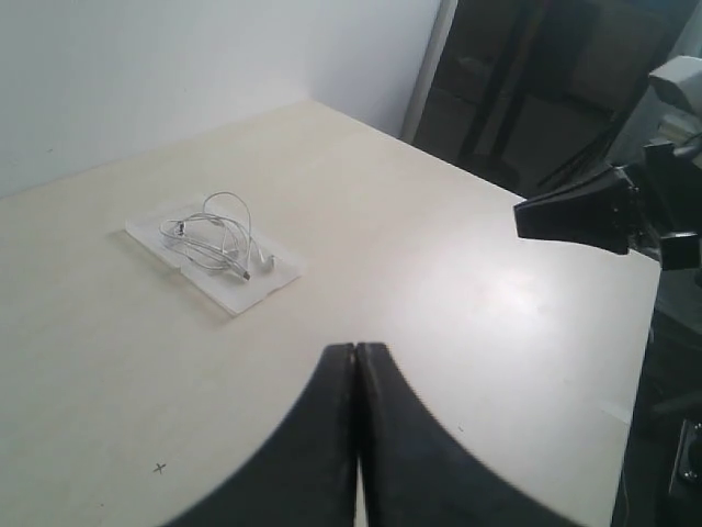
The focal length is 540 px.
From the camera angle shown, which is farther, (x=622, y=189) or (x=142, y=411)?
(x=142, y=411)

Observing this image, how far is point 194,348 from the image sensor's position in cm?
51.2

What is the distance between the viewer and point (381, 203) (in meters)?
0.809

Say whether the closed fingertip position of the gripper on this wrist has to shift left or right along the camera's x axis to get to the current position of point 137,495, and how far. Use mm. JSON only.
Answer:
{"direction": "left", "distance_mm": 155}

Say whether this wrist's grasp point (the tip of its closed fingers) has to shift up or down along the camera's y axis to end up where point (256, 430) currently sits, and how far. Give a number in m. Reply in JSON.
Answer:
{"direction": "down", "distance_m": 0.129}

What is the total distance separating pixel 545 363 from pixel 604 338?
0.114 m

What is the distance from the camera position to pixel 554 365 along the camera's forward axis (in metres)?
0.605

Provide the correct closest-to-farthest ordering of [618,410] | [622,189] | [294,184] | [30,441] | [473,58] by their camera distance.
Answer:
[622,189] < [30,441] < [618,410] < [294,184] < [473,58]

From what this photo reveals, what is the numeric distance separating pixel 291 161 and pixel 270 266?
0.884 ft

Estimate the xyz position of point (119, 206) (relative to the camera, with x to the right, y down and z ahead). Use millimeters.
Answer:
(-280, -39, 661)

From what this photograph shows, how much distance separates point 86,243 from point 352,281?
0.984ft

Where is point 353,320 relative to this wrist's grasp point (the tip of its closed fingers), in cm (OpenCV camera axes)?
(0.3, 5.7, 47.0)

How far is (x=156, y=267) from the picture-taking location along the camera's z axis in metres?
0.590

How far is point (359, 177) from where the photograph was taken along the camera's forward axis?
0.862m

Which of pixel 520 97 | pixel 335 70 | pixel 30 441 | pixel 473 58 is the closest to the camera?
pixel 30 441

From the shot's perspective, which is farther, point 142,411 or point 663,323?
point 663,323

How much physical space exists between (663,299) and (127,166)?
2060 millimetres

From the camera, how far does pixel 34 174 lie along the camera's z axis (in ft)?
2.118

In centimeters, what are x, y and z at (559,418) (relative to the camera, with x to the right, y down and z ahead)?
(21.0, 17.9, 54.2)

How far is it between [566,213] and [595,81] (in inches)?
127.26

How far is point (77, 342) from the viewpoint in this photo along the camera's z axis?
49.1cm

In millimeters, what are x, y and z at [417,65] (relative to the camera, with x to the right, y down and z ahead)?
(186, -474, 1480)

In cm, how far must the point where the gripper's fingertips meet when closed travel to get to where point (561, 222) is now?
30.3

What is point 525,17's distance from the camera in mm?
2374

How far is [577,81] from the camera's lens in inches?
127.08

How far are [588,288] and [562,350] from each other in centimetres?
15.9

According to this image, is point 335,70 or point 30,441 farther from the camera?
point 335,70
